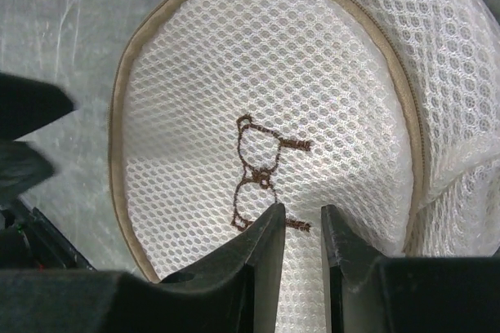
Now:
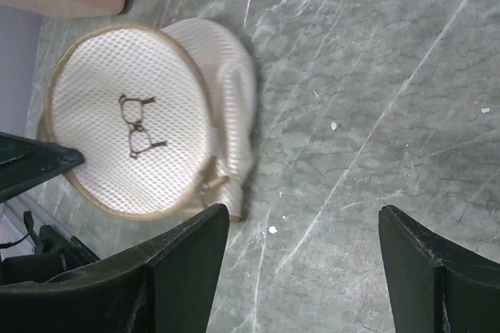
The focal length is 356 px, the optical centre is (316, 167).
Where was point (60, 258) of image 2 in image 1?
[22, 235]
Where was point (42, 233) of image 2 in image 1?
[3, 202]
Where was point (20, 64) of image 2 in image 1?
out of view
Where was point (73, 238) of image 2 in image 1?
[35, 211]
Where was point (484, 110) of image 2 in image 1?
out of view
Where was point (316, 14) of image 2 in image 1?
out of view
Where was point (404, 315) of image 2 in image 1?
on the gripper
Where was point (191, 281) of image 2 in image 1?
on the gripper
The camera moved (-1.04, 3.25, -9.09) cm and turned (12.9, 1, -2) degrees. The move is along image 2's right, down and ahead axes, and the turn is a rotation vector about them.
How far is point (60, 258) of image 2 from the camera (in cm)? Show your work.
In image 1: (22, 235)
Lens distortion: small
Without the rotation = (22, 235) rotated by (-12.9, -1, 2) degrees = (-14, 313)
Parallax in x = -14 - 60 = -74 px
Pixels from centre = -14 - 316 = -330 px
Depth = (focal length * move right - pixels from centre * move ahead) / parallax = (356 * (-1.04) - (-330) * (-9.09)) / (-74) = (-370.24 - 2999.7) / (-74) = -3369.94 / (-74) = 45.5 cm
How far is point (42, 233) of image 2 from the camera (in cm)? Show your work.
In image 1: (3, 202)
Lens distortion: small
Without the rotation = (3, 202) rotated by (-12.9, -1, 2) degrees = (-26, 275)
Parallax in x = -26 - 42 = -68 px
Pixels from centre = -26 - 316 = -342 px
Depth = (focal length * move right - pixels from centre * move ahead) / parallax = (356 * (-1.04) - (-342) * (-9.09)) / (-68) = (-370.24 - 3108.78) / (-68) = -3479.02 / (-68) = 51.2 cm
